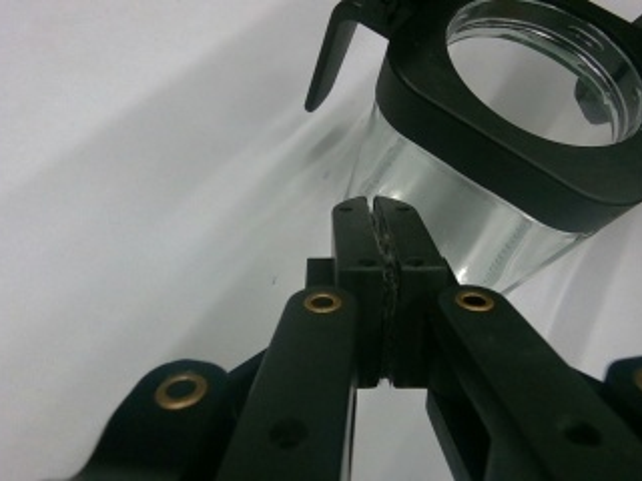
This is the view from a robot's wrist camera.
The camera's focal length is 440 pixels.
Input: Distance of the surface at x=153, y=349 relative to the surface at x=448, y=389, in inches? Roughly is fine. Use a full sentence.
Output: In the real scene, the surface at x=448, y=389 and the surface at x=153, y=349 are separated by 4 inches, point to point.
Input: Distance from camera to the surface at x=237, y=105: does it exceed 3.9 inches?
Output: yes
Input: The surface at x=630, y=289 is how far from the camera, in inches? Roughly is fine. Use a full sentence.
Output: The surface at x=630, y=289 lies at roughly 7 inches from the camera.
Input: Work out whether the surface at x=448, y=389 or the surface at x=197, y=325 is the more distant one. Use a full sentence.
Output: For the surface at x=448, y=389 versus the surface at x=197, y=325, the deeper object is the surface at x=197, y=325.
